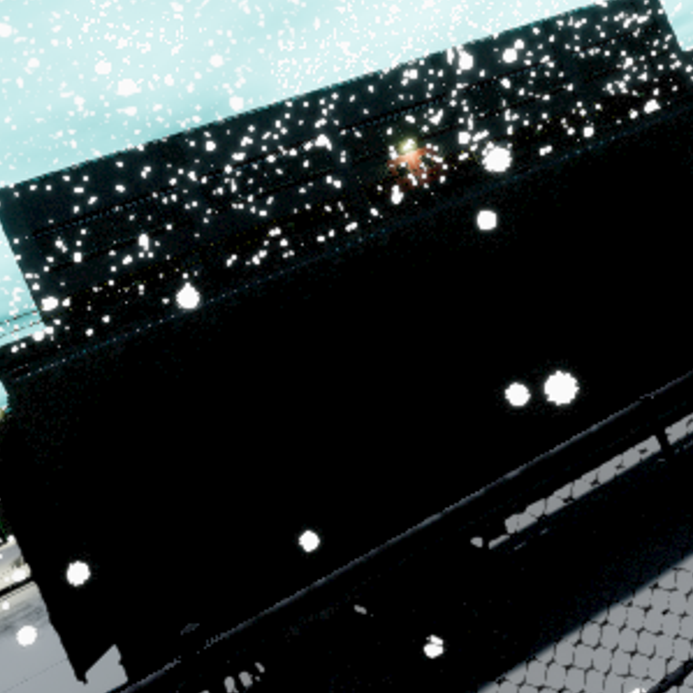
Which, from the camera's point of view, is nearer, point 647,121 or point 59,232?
point 647,121

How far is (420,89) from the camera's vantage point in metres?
40.4

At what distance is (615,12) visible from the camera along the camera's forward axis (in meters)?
45.3

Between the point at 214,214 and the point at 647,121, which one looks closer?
the point at 647,121

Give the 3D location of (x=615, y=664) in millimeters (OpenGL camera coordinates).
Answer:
(2092, -2452, -5942)

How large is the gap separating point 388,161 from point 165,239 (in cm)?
1257

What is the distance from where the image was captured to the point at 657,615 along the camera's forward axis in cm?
634

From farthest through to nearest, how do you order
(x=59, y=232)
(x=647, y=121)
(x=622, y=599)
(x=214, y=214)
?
(x=214, y=214)
(x=59, y=232)
(x=647, y=121)
(x=622, y=599)

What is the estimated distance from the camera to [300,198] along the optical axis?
123 feet

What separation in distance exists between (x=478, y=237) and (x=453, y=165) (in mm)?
31127

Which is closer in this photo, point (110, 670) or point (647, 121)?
point (647, 121)

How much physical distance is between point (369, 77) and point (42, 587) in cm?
3695

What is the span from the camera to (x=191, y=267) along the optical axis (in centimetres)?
3532

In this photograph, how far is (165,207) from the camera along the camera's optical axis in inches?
1394

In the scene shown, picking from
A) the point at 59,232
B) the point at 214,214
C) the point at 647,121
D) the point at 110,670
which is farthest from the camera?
the point at 214,214

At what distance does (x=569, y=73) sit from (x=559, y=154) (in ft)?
133

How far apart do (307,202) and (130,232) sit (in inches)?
350

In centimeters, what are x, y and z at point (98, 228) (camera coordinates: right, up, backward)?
(-1167, 571, -3429)

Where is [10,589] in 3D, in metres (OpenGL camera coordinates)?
(-9.64, -6.84, -21.23)

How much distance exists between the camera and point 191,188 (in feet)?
117

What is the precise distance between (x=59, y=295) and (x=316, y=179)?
45.5 feet

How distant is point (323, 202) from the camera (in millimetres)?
37865

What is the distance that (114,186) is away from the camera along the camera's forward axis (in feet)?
114
